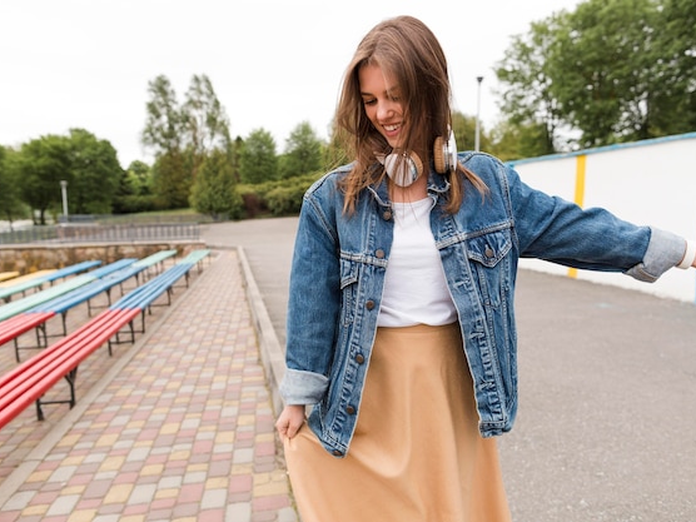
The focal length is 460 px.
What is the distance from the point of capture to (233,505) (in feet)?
8.03

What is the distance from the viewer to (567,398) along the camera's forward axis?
3703 mm

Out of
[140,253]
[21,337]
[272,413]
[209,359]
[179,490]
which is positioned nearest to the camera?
[179,490]

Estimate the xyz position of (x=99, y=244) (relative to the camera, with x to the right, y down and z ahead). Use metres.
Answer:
(-10.01, -0.66, 18.32)

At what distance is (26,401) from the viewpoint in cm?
290

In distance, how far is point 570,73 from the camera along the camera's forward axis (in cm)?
2465

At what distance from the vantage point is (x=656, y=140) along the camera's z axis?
7217 millimetres

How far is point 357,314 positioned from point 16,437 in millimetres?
3551

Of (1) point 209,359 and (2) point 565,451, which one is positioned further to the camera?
(1) point 209,359

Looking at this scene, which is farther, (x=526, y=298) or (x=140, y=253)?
(x=140, y=253)

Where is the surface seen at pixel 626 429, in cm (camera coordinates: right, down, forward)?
(187, 114, 318)

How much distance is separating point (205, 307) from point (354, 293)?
6941 millimetres

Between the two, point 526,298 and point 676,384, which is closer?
point 676,384

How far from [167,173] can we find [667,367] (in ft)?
160

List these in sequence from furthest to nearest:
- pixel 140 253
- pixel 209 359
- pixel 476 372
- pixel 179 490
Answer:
1. pixel 140 253
2. pixel 209 359
3. pixel 179 490
4. pixel 476 372

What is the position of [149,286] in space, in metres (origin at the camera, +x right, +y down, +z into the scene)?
(-3.25, 0.41, 7.48)

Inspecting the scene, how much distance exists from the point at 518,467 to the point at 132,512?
2186 millimetres

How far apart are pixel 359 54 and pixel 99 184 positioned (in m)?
54.5

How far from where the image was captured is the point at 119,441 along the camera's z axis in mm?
3189

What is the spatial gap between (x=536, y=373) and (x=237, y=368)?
2.85 meters

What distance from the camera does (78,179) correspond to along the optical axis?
47.0 m

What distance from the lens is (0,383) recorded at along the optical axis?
316 centimetres

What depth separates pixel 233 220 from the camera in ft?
124
